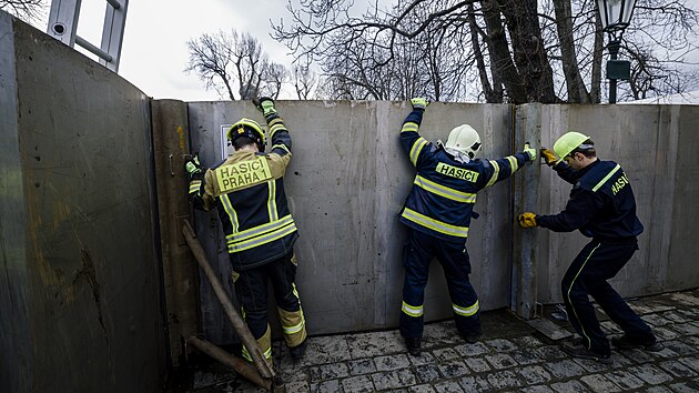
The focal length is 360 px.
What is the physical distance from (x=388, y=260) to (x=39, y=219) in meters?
2.73

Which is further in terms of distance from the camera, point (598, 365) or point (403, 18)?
point (403, 18)

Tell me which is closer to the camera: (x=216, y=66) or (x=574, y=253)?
(x=574, y=253)

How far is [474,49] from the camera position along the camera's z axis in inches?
289

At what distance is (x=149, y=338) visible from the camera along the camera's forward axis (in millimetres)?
2514

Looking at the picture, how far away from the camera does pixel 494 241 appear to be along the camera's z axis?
3.79 meters

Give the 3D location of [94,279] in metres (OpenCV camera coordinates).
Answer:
(-1.27, 0.41, 1.79)

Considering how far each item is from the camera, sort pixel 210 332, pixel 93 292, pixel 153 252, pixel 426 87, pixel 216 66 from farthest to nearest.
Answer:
pixel 216 66 > pixel 426 87 > pixel 210 332 > pixel 153 252 > pixel 93 292

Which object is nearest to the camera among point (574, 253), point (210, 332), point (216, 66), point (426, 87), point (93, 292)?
point (93, 292)

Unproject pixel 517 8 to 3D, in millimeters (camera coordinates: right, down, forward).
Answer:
(2789, -3120, 5938)

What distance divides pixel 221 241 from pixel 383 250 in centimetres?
152

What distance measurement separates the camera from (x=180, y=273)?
3.00 meters

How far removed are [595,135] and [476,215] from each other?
5.87 ft

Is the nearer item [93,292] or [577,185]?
[93,292]

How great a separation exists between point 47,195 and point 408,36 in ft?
23.1

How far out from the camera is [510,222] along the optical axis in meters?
3.80

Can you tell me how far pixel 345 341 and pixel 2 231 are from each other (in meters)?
2.76

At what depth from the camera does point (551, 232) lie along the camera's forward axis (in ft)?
12.8

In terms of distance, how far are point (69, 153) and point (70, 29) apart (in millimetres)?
1559

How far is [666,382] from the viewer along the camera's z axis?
108 inches

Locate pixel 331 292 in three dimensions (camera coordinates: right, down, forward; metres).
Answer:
(-0.18, 0.93, 3.46)

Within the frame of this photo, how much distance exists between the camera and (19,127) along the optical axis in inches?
50.8

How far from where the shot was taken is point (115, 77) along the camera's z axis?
2.21m
